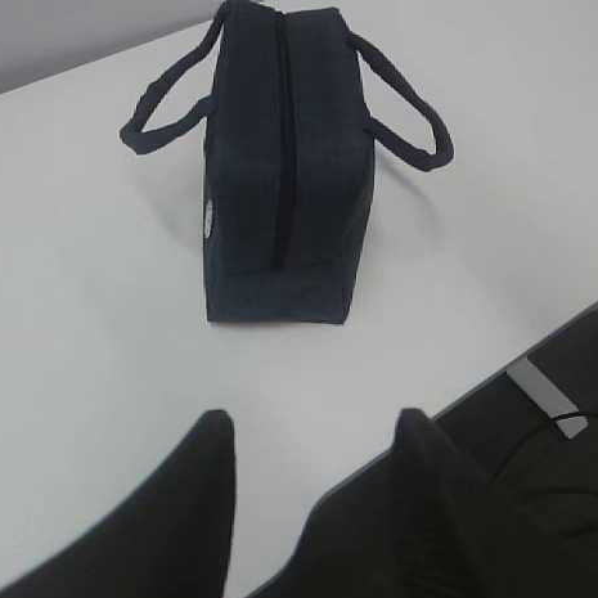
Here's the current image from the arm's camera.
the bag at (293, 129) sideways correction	Left: 1.0 centimetres.
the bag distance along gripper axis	32.2 centimetres.
